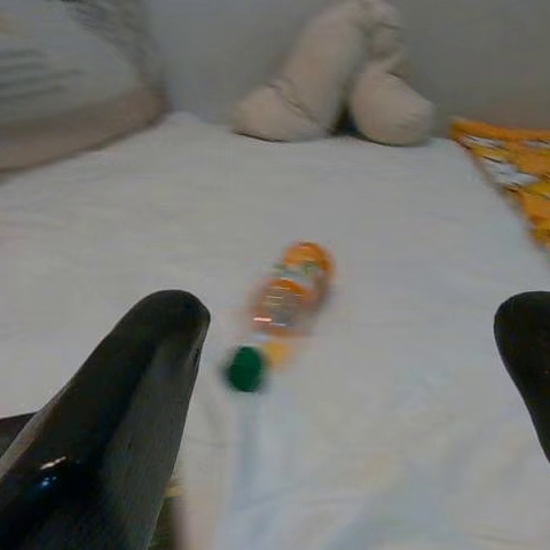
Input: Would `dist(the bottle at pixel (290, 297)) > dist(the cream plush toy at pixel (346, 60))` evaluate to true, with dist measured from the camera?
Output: No
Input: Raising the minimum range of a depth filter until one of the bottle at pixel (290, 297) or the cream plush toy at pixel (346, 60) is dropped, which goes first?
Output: The bottle
